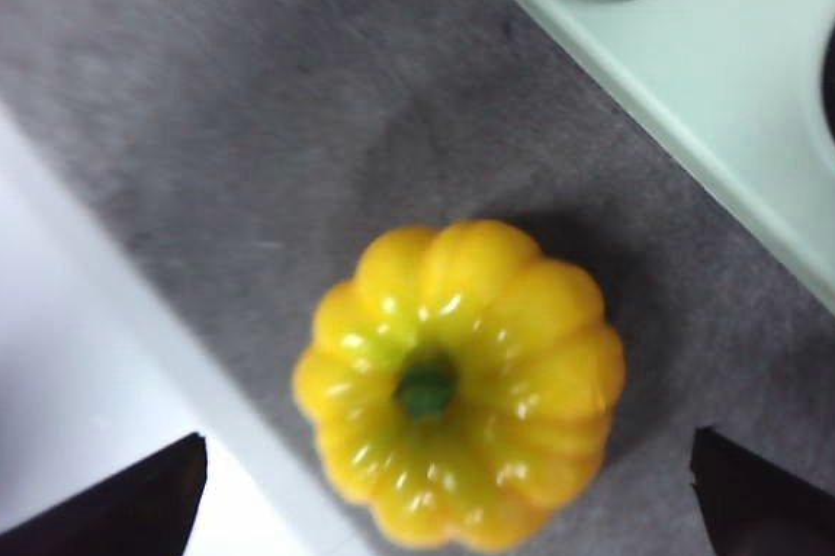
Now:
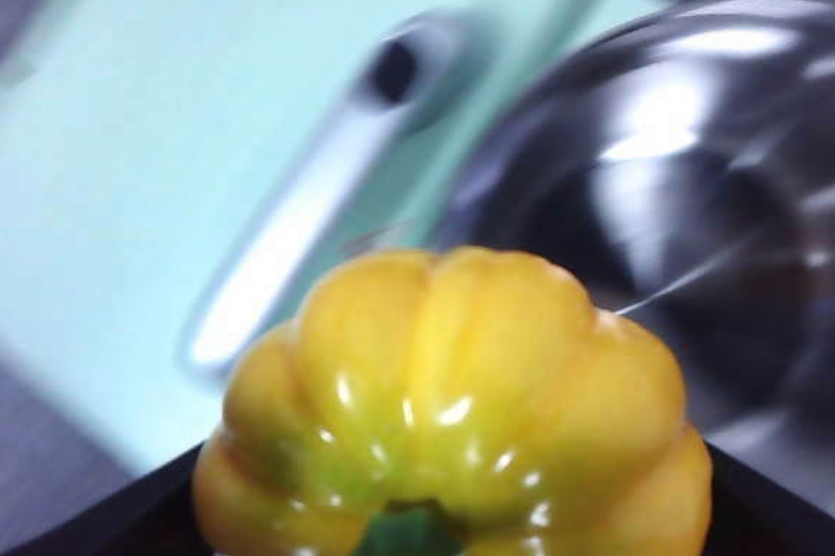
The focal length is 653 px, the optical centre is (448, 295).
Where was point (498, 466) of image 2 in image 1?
moved
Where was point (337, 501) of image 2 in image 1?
moved
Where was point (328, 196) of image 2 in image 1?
out of view
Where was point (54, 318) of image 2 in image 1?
out of view
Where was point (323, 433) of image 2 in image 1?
moved
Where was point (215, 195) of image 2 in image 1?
out of view
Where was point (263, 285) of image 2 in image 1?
out of view
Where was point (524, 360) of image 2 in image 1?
moved
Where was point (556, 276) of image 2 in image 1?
moved
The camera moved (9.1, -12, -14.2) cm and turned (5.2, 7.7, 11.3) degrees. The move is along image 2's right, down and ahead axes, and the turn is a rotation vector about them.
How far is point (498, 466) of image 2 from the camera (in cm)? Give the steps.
Match in image 1: it moved, so can't triangulate
Depth ≈ 7.9 cm
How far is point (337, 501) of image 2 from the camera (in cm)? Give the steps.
Match in image 1: it moved, so can't triangulate
Depth ≈ 8.3 cm
